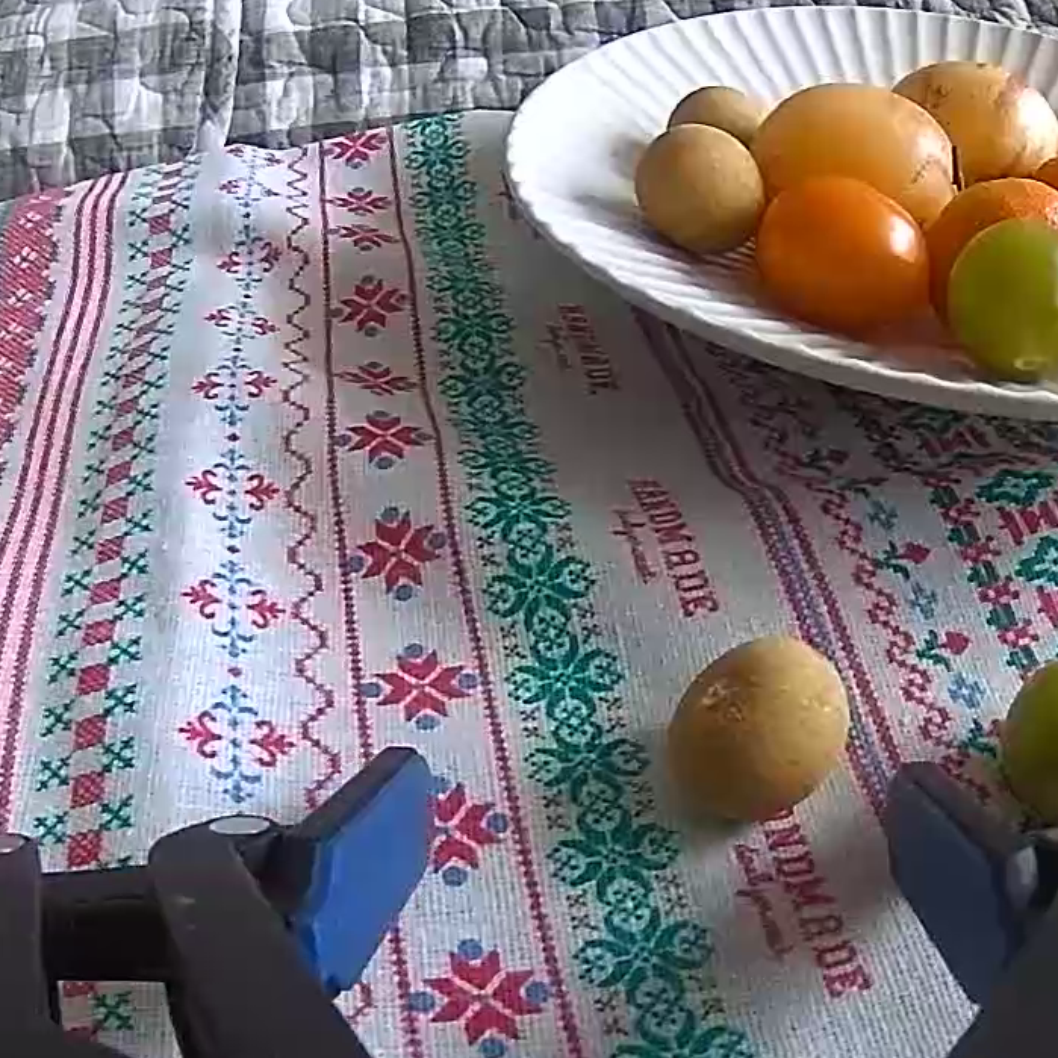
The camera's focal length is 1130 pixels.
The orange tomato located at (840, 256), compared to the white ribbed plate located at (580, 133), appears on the right side in the image.
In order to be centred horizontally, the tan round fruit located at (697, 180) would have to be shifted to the left.
